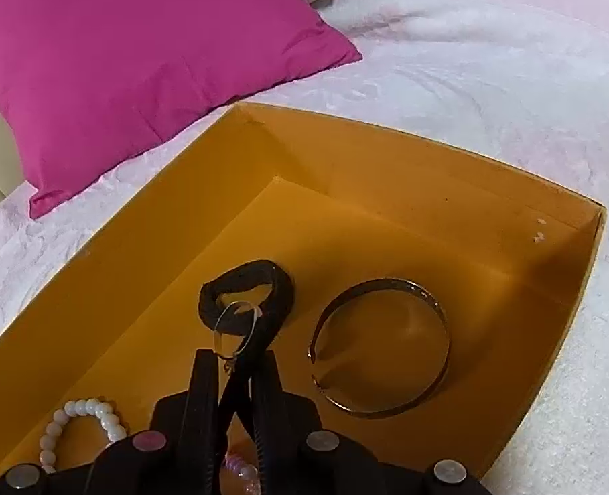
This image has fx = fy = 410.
camera to the point at x=116, y=19 distance pls The point at x=116, y=19 sits about 335 mm away.
Estimate how far from the lens the pink bedspread at x=523, y=83 is. Its depth is about 296 mm.
How far back from the lens is the point at x=271, y=370? About 107 mm from the camera.
